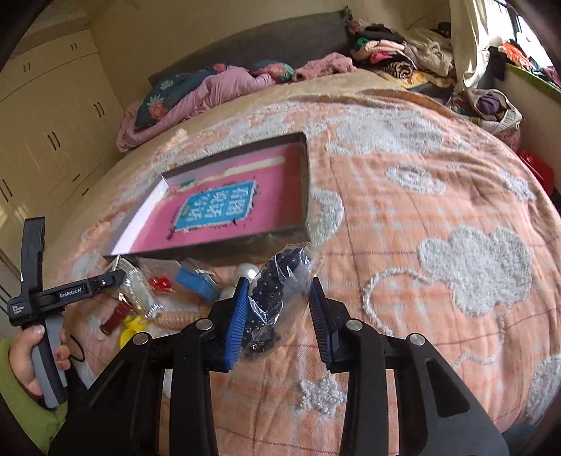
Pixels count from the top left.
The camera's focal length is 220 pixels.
Input: Roughly how far is the spot at pixel (103, 319) from the spot at pixel (152, 252) in the actual scene? A rough figure will do.
Output: 0.15 m
Input: between the spot at pixel (121, 85) and the spot at pixel (427, 313) which is further from camera
Output: the spot at pixel (121, 85)
Input: Answer this for the image: the spot at pixel (152, 252) closer to the camera than the spot at pixel (272, 327)? True or false?
Output: false
Input: Let me know the depth of the spot at pixel (135, 195). A rough figure will do.
Output: 0.47 m
Input: Depth of the spot at pixel (217, 197) from the viewer? A rough figure will do.
Output: 0.31 m
